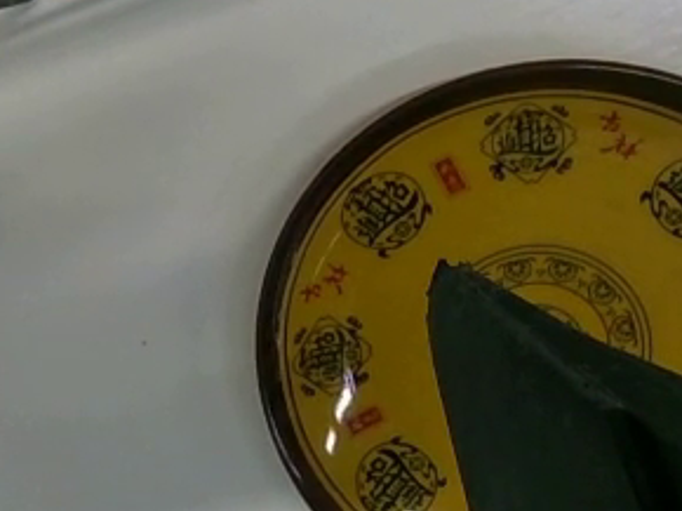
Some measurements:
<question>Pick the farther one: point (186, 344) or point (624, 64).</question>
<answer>point (186, 344)</answer>
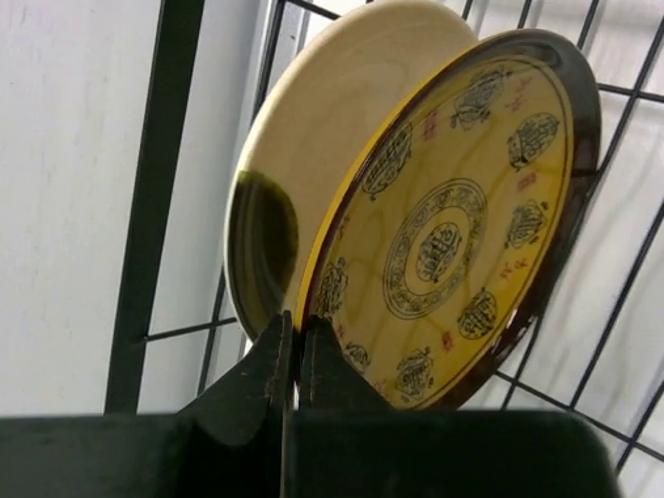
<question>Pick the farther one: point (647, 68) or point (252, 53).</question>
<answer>point (252, 53)</answer>
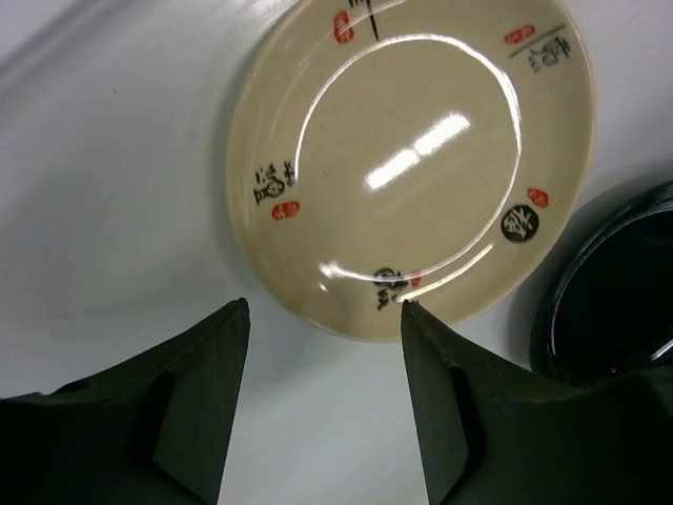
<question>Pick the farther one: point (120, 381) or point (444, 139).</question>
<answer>point (444, 139)</answer>
